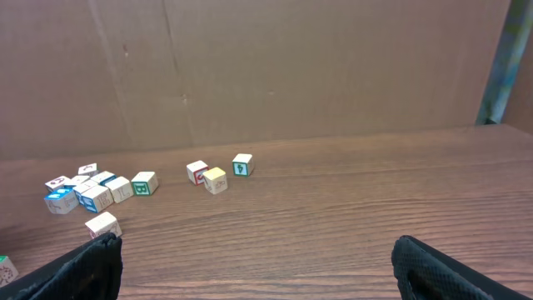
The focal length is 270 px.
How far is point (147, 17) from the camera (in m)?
0.520
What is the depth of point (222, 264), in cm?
32.0
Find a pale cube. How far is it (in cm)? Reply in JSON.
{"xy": [102, 224], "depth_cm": 35.9}
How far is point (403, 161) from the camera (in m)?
0.505
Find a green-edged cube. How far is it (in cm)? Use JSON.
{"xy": [243, 161], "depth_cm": 49.0}
